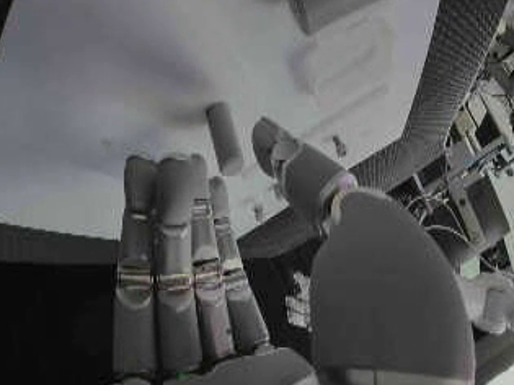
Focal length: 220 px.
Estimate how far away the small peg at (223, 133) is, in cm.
12.5
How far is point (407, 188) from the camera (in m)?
1.232
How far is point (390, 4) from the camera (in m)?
0.124
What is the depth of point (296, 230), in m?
0.654
